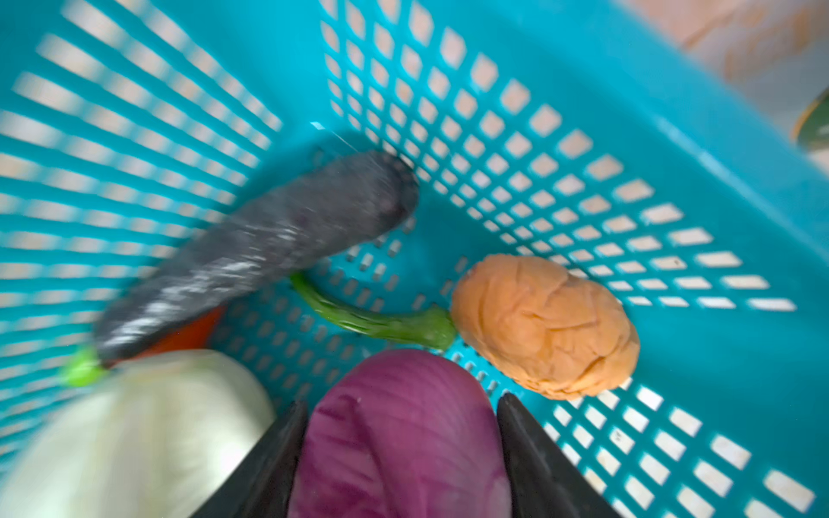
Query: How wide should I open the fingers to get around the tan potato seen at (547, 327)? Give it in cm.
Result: That'd be about 4.8 cm.
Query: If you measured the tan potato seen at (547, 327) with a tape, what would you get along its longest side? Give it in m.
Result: That's around 0.076 m.
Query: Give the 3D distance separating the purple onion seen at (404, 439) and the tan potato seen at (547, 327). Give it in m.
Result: Somewhere around 0.069 m.
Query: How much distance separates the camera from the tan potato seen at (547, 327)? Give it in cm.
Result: I'd estimate 11.0 cm.
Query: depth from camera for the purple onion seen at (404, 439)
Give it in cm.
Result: The depth is 7.0 cm.
